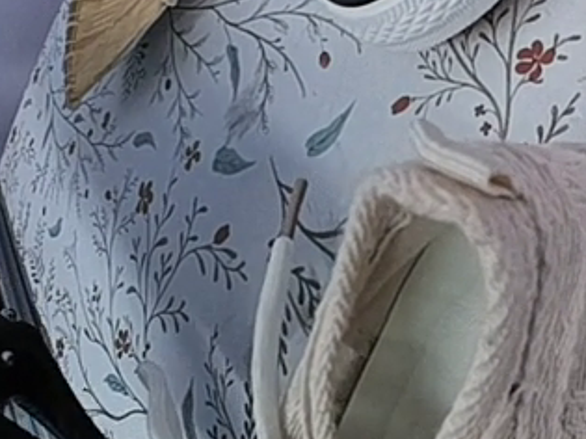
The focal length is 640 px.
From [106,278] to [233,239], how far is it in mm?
122

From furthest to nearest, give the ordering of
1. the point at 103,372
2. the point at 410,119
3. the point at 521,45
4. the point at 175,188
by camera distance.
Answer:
the point at 103,372 > the point at 175,188 > the point at 410,119 > the point at 521,45

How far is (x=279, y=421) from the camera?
0.118 meters

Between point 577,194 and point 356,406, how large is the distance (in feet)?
0.188

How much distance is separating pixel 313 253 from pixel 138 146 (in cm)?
17.1

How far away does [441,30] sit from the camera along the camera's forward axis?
6.73 inches

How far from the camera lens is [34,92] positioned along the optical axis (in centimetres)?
57.5

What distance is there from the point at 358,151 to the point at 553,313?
14.8cm

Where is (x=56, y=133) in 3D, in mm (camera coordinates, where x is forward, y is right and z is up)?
(481, -188, 71)

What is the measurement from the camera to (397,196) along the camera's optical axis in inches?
3.18

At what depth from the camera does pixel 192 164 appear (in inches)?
11.88

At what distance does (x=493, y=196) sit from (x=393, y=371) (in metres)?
0.048

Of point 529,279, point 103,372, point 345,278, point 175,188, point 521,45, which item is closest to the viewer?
point 529,279

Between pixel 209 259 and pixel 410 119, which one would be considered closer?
pixel 410 119

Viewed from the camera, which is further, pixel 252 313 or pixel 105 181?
pixel 105 181

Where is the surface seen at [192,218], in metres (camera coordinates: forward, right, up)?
(0.290, -0.046, 0.001)

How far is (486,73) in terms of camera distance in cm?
18.3

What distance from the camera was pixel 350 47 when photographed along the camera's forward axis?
0.767ft

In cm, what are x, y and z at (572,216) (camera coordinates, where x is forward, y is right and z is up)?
(7.5, 3.5, 0.1)

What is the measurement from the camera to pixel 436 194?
0.248 feet

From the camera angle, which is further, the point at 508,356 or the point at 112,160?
the point at 112,160

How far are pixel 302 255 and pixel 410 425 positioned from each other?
0.122m

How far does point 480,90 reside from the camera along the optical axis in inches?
7.24
